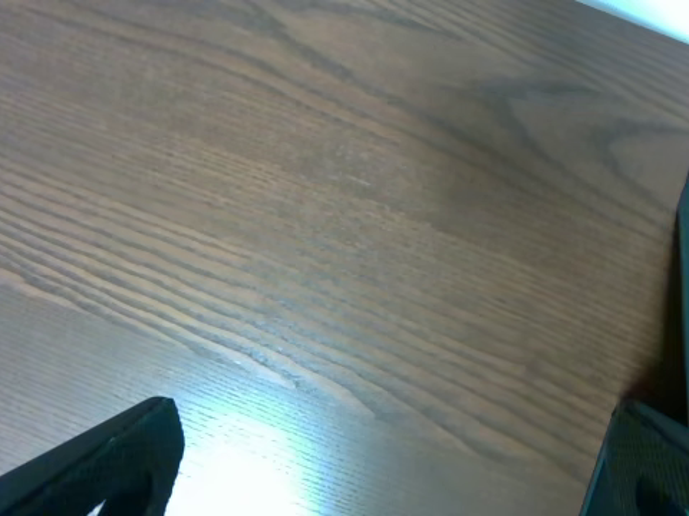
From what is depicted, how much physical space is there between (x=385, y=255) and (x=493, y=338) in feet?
0.323

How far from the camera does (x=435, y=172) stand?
34.1 cm

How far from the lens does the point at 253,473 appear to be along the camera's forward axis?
1.075 ft

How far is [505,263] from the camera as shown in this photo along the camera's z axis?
333mm

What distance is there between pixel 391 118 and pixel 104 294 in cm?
24.1

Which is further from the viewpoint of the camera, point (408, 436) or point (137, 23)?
point (137, 23)

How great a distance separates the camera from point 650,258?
0.328 meters

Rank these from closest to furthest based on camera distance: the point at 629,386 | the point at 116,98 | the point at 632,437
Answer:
the point at 632,437 → the point at 629,386 → the point at 116,98

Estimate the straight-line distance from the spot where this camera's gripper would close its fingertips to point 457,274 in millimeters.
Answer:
251

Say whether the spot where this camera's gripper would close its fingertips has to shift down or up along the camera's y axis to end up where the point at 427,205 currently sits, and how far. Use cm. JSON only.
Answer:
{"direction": "up", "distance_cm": 7.2}

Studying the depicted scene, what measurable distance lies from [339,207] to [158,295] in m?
0.142

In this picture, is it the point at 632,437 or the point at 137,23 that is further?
the point at 137,23

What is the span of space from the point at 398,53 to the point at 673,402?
0.332m

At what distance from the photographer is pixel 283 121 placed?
0.350 meters

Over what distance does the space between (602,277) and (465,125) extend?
0.501 ft

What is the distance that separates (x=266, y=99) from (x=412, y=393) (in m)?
0.240

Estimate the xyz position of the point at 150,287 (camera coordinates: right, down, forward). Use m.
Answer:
(-0.136, 0.021, 0.343)

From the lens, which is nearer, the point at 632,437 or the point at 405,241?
the point at 632,437

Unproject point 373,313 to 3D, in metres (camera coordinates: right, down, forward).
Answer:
(0.022, 0.039, 0.334)

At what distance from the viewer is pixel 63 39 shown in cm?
36.3

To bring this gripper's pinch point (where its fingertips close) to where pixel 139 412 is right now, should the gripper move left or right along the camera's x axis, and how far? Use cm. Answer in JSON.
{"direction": "left", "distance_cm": 4.5}

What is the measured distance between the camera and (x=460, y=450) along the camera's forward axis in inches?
12.69

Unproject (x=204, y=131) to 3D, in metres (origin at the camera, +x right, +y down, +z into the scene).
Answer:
(-0.101, -0.093, 0.352)

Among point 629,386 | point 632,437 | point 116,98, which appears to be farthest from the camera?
point 116,98

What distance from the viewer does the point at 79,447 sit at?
0.243 ft

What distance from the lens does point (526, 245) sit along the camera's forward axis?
33.3cm

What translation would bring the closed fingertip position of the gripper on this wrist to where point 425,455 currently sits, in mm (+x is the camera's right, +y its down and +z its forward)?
(49, 105, 228)
